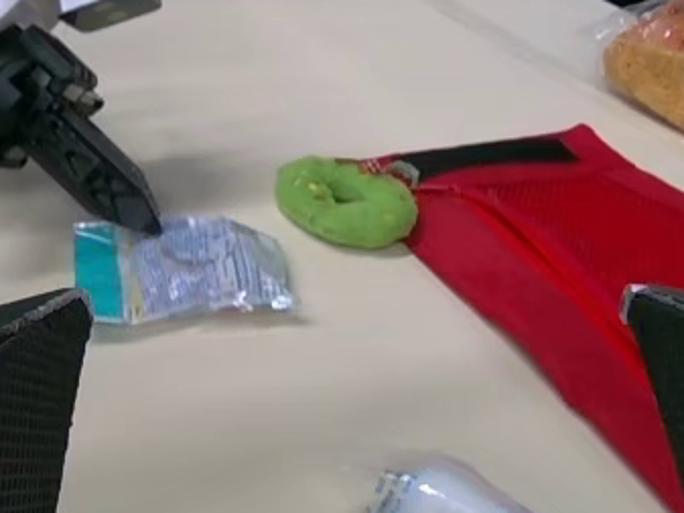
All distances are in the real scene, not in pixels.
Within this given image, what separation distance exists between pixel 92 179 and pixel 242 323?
0.097m

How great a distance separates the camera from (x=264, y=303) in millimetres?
340

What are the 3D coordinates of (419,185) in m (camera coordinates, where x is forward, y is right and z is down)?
(0.437, 0.041, -0.038)

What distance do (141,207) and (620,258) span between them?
243 millimetres

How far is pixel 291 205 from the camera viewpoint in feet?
1.319

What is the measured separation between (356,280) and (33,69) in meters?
0.173

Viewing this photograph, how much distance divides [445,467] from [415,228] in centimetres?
17.8

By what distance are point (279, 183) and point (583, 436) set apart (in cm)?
19.5

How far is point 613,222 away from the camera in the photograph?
453 mm

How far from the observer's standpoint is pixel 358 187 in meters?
0.416

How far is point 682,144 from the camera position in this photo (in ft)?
1.949

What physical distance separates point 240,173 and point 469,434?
7.91 inches

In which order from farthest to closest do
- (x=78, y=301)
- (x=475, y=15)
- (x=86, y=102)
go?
(x=475, y=15)
(x=86, y=102)
(x=78, y=301)

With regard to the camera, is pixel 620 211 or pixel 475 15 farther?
pixel 475 15

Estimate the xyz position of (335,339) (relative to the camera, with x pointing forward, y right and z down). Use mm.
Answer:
(333, -3, 35)

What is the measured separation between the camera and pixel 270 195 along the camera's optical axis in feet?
1.380

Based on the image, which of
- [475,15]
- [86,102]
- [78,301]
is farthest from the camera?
[475,15]

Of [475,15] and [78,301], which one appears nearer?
[78,301]

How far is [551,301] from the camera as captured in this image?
0.369 meters

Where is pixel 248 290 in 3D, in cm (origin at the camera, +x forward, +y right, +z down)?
(34.3, -4.1, 1.5)

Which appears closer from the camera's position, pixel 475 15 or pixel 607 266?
pixel 607 266

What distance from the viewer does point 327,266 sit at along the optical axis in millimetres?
377

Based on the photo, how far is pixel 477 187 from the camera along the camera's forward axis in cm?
44.6
